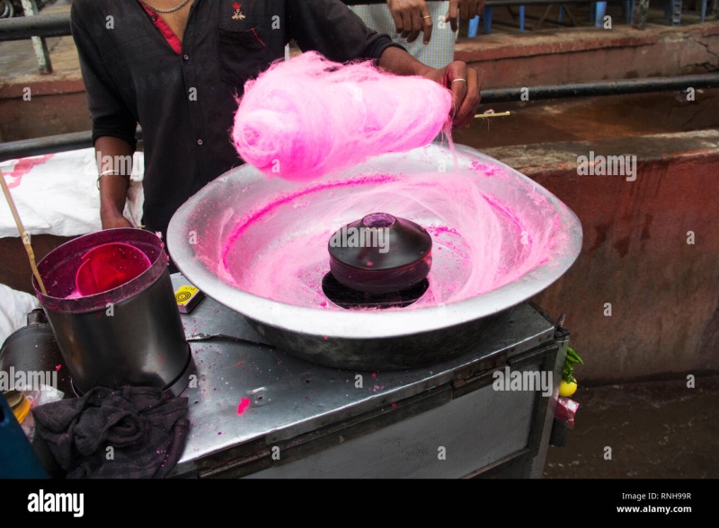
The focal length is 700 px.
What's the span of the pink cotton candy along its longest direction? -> approximately 34.9 cm
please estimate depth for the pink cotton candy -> approximately 108.0 cm
